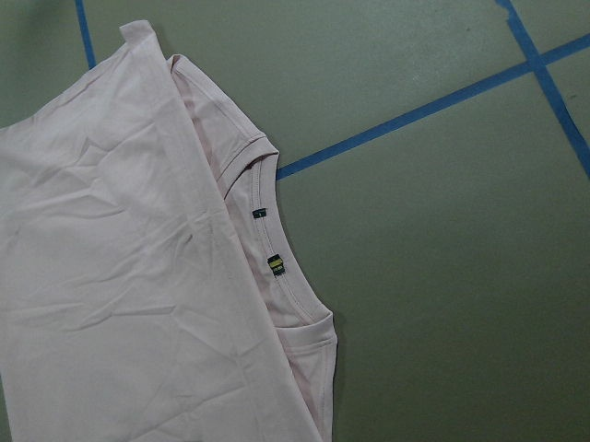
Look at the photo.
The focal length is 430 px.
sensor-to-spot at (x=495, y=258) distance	32.6cm
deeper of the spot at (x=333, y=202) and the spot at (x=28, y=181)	the spot at (x=28, y=181)
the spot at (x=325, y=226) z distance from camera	37.1cm
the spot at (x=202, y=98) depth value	42.8cm
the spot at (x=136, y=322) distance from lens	40.8cm
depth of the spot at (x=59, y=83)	49.3cm
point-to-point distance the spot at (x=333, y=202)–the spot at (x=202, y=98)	17.5cm
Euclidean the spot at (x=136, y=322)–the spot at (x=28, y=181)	21.9cm
